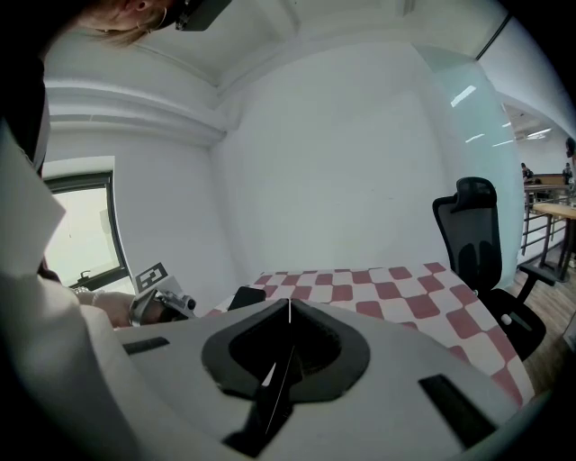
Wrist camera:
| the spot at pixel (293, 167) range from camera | 1085 millimeters. |
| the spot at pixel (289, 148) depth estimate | 1056 millimeters. |
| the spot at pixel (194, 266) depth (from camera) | 1214 millimeters. |
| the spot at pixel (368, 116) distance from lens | 752 millimeters. |
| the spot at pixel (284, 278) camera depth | 579 millimeters. |
